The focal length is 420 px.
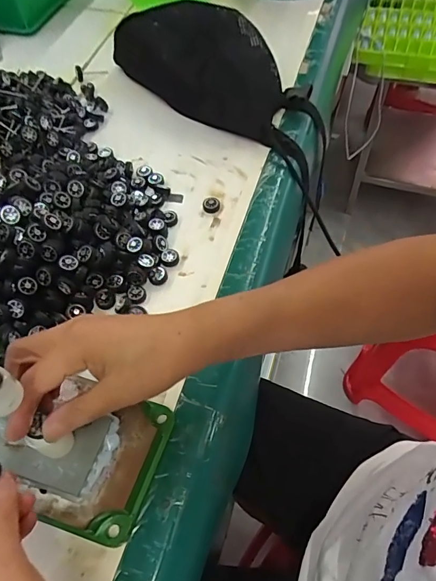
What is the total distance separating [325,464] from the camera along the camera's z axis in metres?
0.56

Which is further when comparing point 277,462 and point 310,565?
point 277,462

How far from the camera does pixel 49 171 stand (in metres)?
0.49

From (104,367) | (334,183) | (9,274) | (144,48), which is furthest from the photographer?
(334,183)

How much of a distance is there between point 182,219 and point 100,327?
0.834 ft

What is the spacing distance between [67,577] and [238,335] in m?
0.23

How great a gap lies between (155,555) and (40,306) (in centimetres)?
24.8

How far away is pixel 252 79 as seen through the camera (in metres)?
0.61

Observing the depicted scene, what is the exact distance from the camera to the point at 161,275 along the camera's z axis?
45.2 cm

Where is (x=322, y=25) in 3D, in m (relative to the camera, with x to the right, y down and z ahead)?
(0.169, -0.419, 0.745)

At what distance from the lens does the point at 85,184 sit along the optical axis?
486 mm

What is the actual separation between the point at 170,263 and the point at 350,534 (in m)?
0.32

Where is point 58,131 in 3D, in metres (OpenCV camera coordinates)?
(-0.203, -0.198, 0.578)

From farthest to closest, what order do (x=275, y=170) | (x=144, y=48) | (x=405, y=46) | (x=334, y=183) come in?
(x=334, y=183)
(x=405, y=46)
(x=144, y=48)
(x=275, y=170)

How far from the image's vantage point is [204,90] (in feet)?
1.93

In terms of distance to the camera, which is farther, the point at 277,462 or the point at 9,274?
the point at 277,462

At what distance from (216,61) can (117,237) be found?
0.974ft

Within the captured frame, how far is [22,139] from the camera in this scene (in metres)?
0.55

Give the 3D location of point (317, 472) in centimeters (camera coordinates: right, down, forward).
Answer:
(14.0, 25.7, 56.2)

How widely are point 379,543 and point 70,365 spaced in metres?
0.25

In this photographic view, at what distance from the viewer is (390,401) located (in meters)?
1.05

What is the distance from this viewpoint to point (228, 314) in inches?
11.59

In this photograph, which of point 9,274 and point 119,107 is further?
point 119,107
